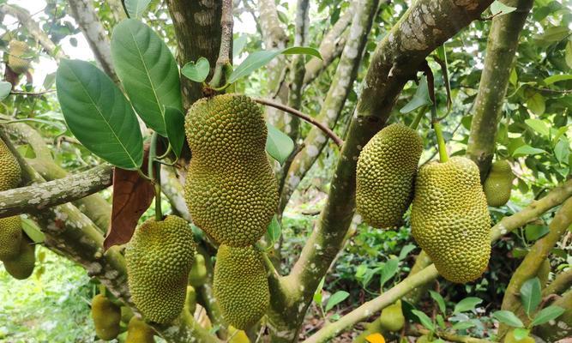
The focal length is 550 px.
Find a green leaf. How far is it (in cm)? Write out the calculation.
Location: (146, 71)
Edge pixels: (126, 19), (165, 135)
Apparent size = sqrt((165 - 126)^2 + (135 - 19)^2) = 122 px
Actual size ≈ 16.6 cm
Depth = focal length * actual size / apparent size = 550 * 16.6 / 122 = 74.8 cm
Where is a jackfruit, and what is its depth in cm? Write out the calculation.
Location: (230, 170)
Edge pixels: (221, 96), (238, 245)
Apparent size = sqrt((238 - 221)^2 + (245 - 96)^2) = 150 px
Actual size ≈ 20.9 cm
Depth = focal length * actual size / apparent size = 550 * 20.9 / 150 = 76.6 cm
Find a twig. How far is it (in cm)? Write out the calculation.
Location: (303, 117)
Edge pixels: (254, 98), (343, 141)
Apparent size = sqrt((343 - 254)^2 + (141 - 98)^2) = 99 px
Actual size ≈ 16.8 cm
Depth = focal length * actual size / apparent size = 550 * 16.8 / 99 = 93.3 cm
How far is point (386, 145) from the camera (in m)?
0.820
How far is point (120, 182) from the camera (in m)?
0.834
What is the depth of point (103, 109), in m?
0.737
